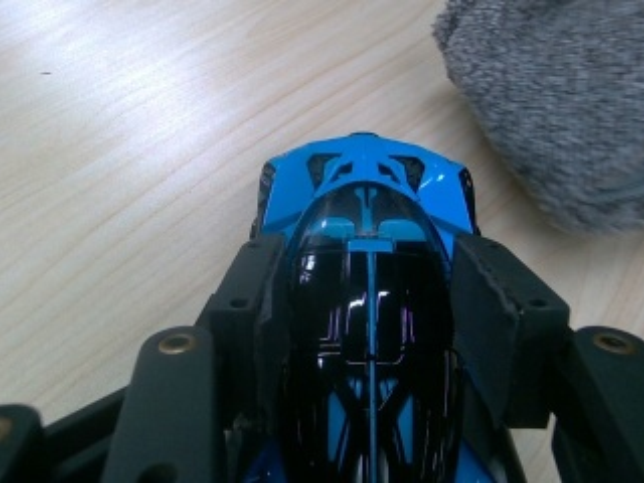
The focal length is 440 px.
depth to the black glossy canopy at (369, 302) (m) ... 0.090
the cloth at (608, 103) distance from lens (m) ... 0.131
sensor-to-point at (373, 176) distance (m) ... 0.124
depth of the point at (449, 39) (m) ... 0.158
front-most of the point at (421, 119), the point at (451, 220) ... point at (451, 220)
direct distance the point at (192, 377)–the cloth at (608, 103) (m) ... 0.141
